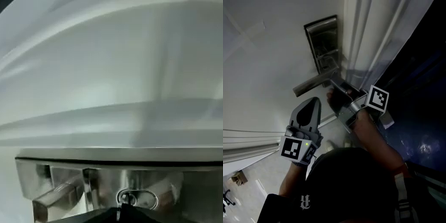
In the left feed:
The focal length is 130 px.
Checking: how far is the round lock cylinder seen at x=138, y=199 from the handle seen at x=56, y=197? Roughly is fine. 8 centimeters.
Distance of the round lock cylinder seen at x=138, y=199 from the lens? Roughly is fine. 10 centimeters.
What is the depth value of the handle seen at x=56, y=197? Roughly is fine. 10 centimeters.
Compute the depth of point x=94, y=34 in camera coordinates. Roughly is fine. 9 centimeters.
